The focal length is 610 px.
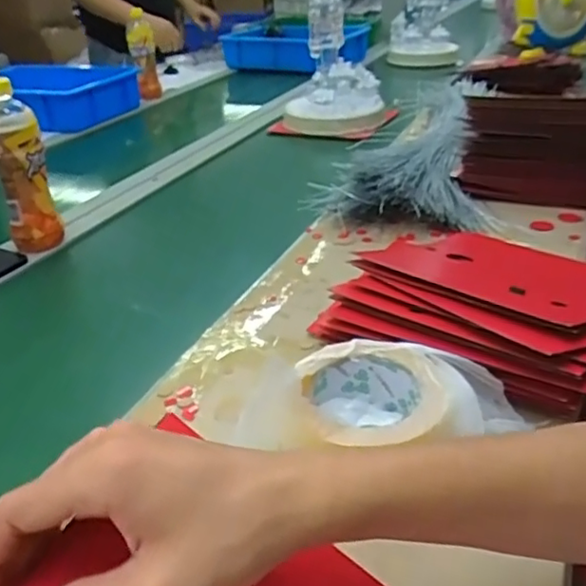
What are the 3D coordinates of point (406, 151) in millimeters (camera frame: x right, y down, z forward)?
(166, -205, 866)

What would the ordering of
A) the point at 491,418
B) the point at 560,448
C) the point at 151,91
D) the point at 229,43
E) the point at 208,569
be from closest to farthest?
the point at 208,569, the point at 560,448, the point at 491,418, the point at 151,91, the point at 229,43

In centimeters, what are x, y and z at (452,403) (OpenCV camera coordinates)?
(10.8, 7.4, 41.2)

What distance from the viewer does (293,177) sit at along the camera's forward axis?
1252 mm

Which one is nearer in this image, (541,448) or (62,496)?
(62,496)

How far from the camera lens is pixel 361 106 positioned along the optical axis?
1220 mm

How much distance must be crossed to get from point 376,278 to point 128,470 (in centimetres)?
35.9

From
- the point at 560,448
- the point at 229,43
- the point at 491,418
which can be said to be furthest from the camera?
the point at 229,43

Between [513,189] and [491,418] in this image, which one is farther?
[513,189]

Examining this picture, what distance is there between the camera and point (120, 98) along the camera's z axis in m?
1.46

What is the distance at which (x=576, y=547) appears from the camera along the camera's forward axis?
11.64 inches

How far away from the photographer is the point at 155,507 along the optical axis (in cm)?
22.7

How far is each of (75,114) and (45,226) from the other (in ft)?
2.25

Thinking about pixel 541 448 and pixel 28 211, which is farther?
pixel 28 211

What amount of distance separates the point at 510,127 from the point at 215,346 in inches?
19.65

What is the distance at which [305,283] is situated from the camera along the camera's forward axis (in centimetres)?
68.0

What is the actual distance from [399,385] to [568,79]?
125.6 centimetres

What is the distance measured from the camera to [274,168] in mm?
1258

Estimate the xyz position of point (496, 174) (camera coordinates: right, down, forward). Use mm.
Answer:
(280, -164, 824)

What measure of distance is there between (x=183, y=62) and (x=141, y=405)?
5.619 feet

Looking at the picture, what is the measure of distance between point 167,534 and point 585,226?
695mm

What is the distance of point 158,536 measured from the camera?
0.739ft

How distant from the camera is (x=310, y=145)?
4.000 ft
